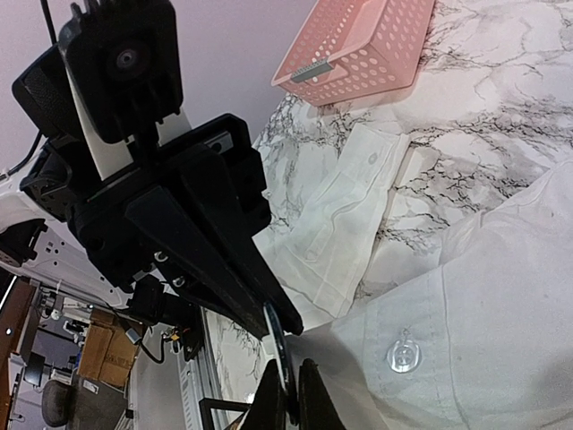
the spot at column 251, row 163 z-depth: 16.2 cm
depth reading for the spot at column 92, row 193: 11.9 cm
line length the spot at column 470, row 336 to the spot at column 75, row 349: 450.0 cm
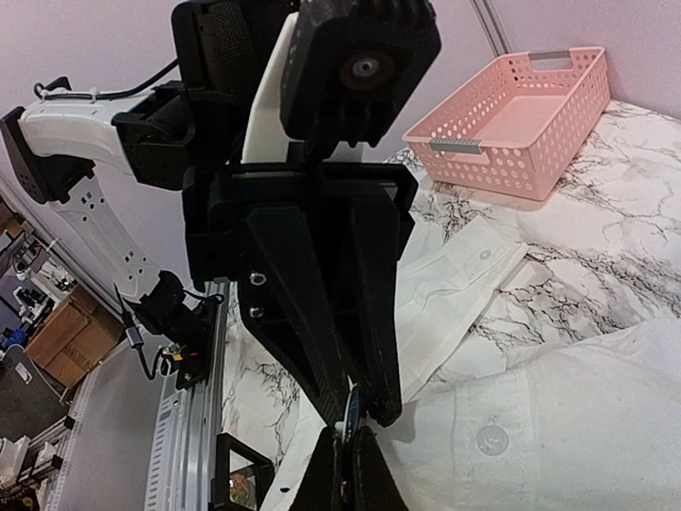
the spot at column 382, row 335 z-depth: 11.6 cm
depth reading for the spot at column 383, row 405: 11.2 cm
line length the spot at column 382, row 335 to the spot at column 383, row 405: 2.3 cm
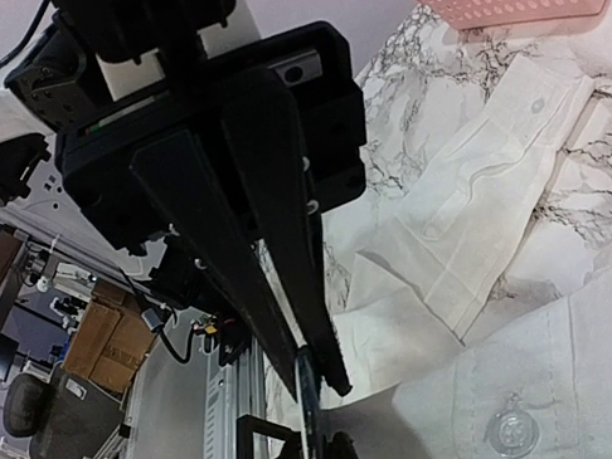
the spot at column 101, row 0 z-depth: 7.1 cm
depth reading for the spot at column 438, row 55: 43.2 cm
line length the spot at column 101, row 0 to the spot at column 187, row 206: 5.3 cm
